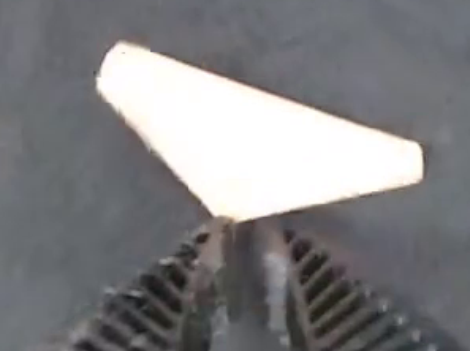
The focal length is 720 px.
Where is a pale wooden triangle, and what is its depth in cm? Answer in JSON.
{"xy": [255, 150], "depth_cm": 11.9}
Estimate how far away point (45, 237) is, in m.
0.13
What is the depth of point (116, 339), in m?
0.10
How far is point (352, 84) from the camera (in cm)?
12.2
